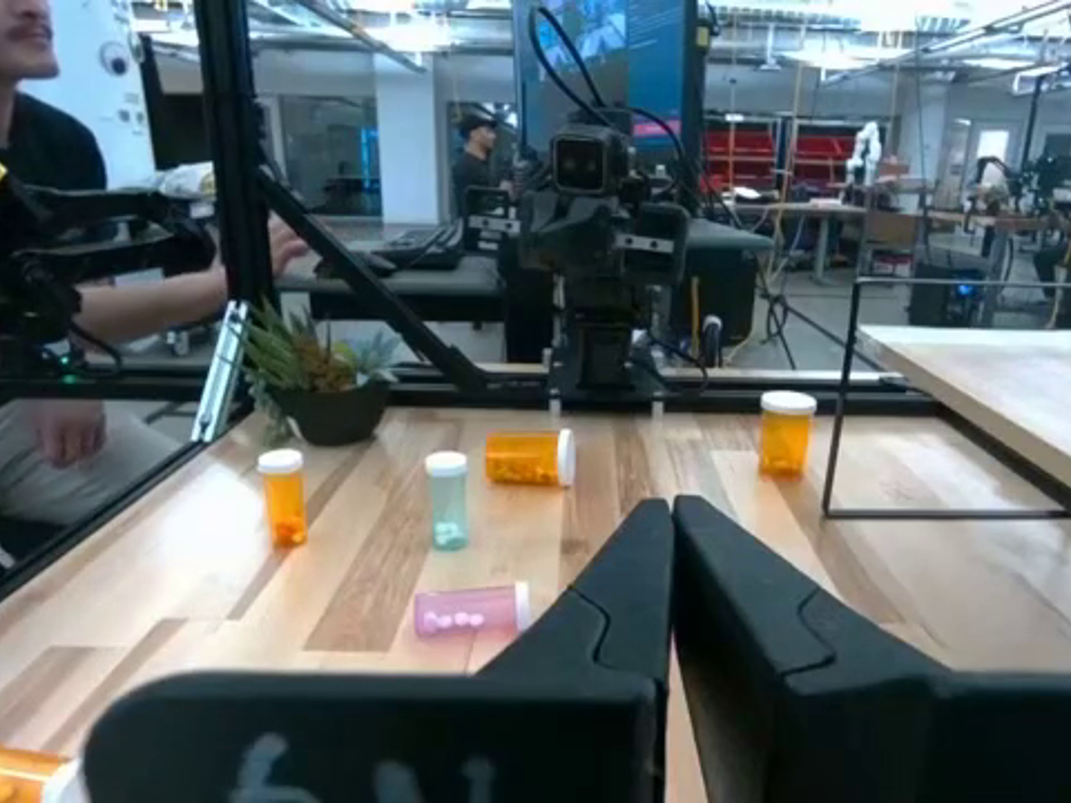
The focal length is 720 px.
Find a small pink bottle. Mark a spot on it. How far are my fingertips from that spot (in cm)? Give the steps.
Where the fingertips would meet: pixel (674, 528), depth ~ 10.9 cm
Small pink bottle: pixel (487, 610), depth ~ 42.5 cm
Ahead = object depth - fingertip depth = 42.5 - 10.9 = 31.6 cm
Right of the fingertips ~ -7.9 cm
Down from the fingertips ~ 10.2 cm
Total distance = sqrt(ahead**2 + right**2 + down**2) = sqrt(31.6**2 + (-7.9)**2 + 10.2**2) = 34.1 cm
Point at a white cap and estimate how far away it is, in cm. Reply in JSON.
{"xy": [795, 402], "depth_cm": 65.3}
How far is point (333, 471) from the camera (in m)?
0.627
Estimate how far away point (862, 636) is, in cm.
6.4
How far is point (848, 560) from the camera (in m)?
0.515
